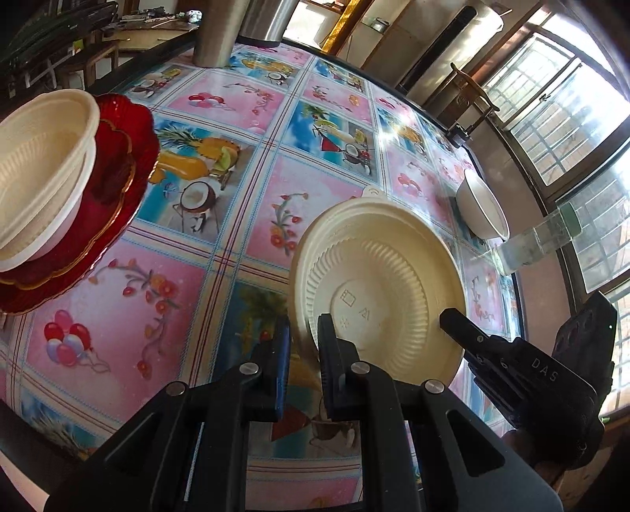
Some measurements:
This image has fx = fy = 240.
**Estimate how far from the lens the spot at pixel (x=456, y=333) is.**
around 15 cm

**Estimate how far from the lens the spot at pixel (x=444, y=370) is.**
around 14 cm

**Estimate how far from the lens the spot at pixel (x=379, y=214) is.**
around 16 cm

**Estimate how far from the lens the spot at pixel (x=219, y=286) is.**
around 16 cm

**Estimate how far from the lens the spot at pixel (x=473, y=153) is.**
around 62 cm

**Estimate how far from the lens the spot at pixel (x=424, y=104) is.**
around 134 cm

